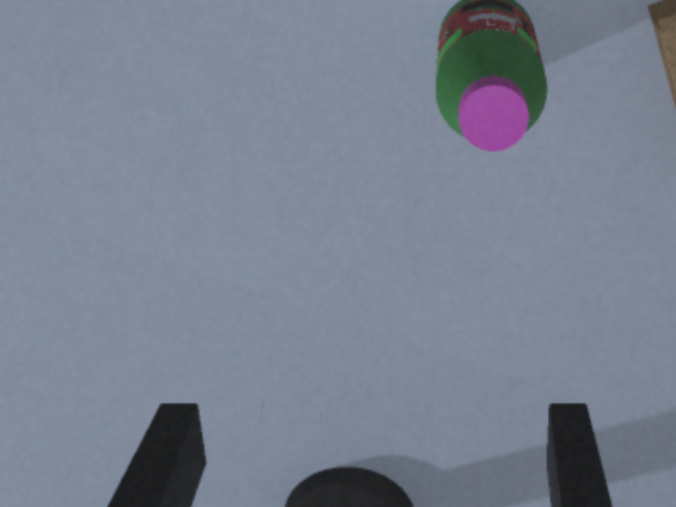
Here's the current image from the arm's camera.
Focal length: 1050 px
[request] Give the depth of the bottle at (489, 72) relative to the camera. Give it in cm. Answer in a sentence.
[reply] From the lens, the bottle at (489, 72) is about 45.6 cm away.
[request] What's farther from the viewpoint: the spot at pixel (501, 417) or the spot at pixel (571, 101)? Answer in a sentence.
[reply] Of the pair the spot at pixel (501, 417) and the spot at pixel (571, 101), the one farther out is the spot at pixel (501, 417).
[request] Is it the spot at pixel (450, 417) or the spot at pixel (179, 38) that's closer to the camera? Answer in a sentence.
[reply] Between the spot at pixel (450, 417) and the spot at pixel (179, 38), the one that comes first in depth is the spot at pixel (179, 38).
[request] So how far is the bottle at (489, 72) from the spot at pixel (450, 417) (cm)? Answer in a sentence.
[reply] The bottle at (489, 72) and the spot at pixel (450, 417) are 28.3 cm apart.
